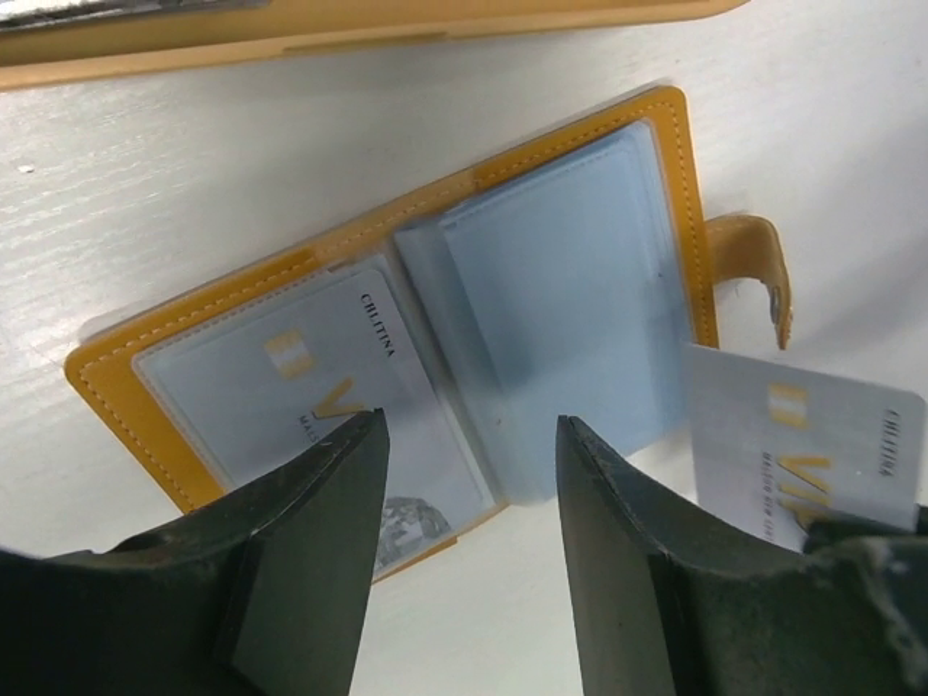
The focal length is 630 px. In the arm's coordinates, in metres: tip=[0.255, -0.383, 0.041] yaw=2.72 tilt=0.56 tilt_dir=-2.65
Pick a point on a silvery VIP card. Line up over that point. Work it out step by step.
Silvery VIP card: at (806, 435)
Spot straight below the gripper: (448, 385)
Error right in the image ~ 0.069 m
Error up in the image ~ 0.000 m
Image right, in the arm's axes = (cos(yaw), sin(yaw)) = (cos(2.72), sin(2.72)) = (-0.912, 0.409)
Image up, in the arm's axes = (-sin(yaw), cos(yaw)) = (-0.409, -0.912)
Move = error right * image right + error up * image up = 0.069 * (-0.912, 0.409) + 0.000 * (-0.409, -0.912) = (-0.063, 0.028) m
Target = tip + move = (0.255, -0.383) + (-0.063, 0.028) = (0.192, -0.355) m
Length of the move = sqrt((-0.063)**2 + 0.028**2) = 0.069 m
Lined up before the move (within 0.02 m)? 0.069 >= 0.02, so no
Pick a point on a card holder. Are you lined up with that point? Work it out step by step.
Card holder: at (179, 376)
Spot straight below the gripper: (448, 385)
Error right in the image ~ -0.062 m
Error up in the image ~ 0.015 m
Image right, in the arm's axes = (cos(yaw), sin(yaw)) = (cos(2.72), sin(2.72)) = (-0.912, 0.409)
Image up, in the arm's axes = (-sin(yaw), cos(yaw)) = (-0.409, -0.912)
Move = error right * image right + error up * image up = -0.062 * (-0.912, 0.409) + 0.015 * (-0.409, -0.912) = (0.050, -0.039) m
Target = tip + move = (0.255, -0.383) + (0.050, -0.039) = (0.305, -0.422) m
Length of the move = sqrt(0.050**2 + (-0.039)**2) = 0.063 m
Lined up (within 0.02 m)? 0.063 >= 0.02, so no
